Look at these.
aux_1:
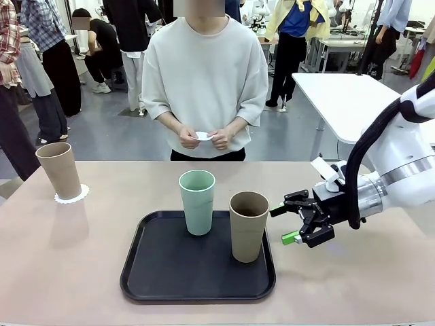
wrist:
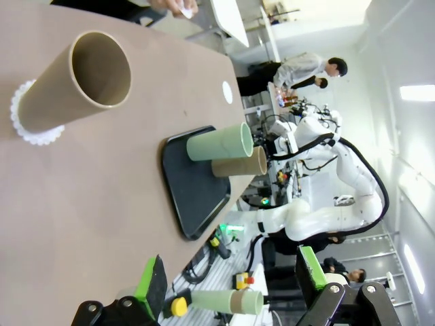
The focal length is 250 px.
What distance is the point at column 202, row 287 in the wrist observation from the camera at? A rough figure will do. 0.89 m
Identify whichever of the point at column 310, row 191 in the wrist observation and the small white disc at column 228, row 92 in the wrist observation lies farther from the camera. the point at column 310, row 191 in the wrist observation
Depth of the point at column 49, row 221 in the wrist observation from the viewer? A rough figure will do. 0.28 m
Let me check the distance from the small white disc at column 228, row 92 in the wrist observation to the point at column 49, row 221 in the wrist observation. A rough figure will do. 0.88 m
